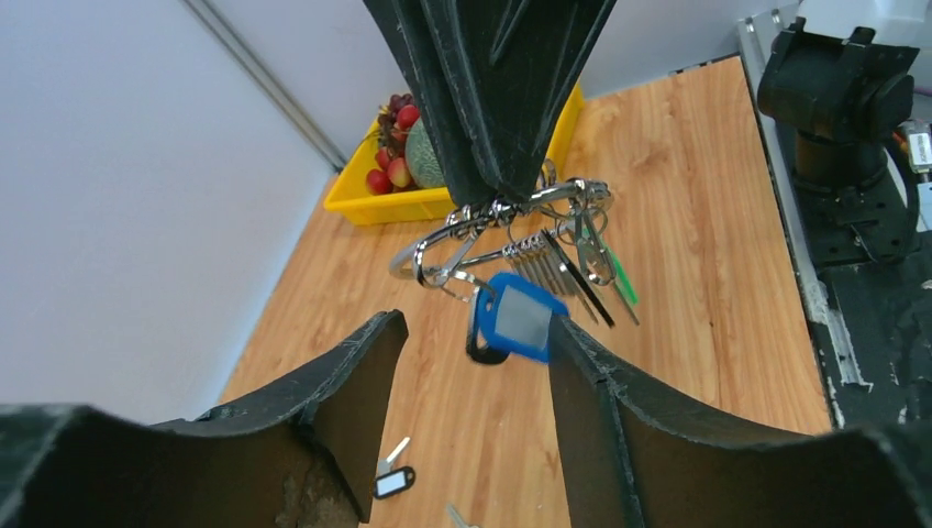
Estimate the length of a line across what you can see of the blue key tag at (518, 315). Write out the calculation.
Physical span ~ 2.1 cm
Endpoints: (503, 350), (532, 283)
Apparent span = sqrt((532 - 503)**2 + (350 - 283)**2) = 73 px
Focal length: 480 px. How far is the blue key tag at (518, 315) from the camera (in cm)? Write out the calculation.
Distance = focal length * physical span / apparent span = 480 * 2.1 / 73 = 13.8 cm
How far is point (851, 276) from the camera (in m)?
0.379
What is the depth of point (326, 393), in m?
0.084
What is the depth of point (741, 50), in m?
0.607
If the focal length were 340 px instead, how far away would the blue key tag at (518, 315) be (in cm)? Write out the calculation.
Distance = focal length * physical span / apparent span = 340 * 2.1 / 73 = 9.8 cm
